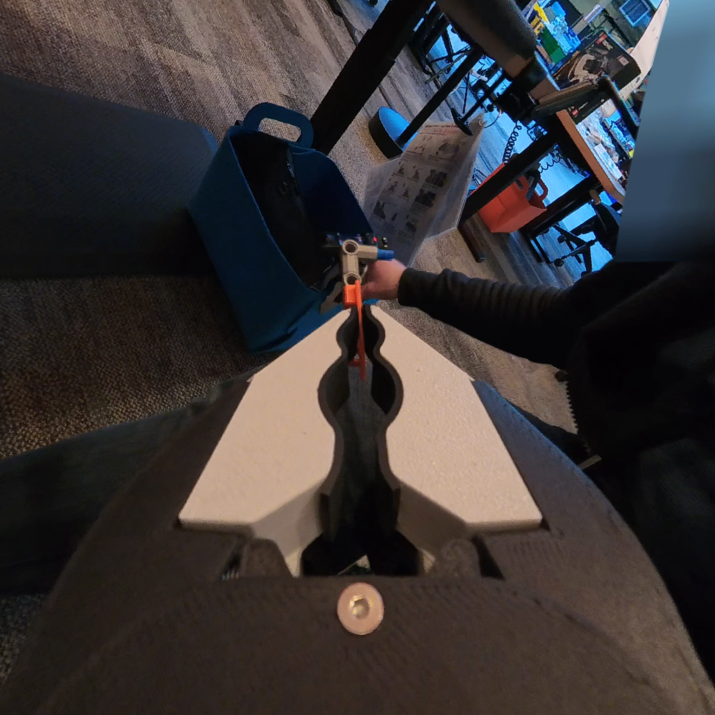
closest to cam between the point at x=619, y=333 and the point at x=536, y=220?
point at x=619, y=333

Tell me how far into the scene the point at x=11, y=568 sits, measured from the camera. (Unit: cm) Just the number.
34.8

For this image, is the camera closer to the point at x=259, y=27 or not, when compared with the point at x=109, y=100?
no

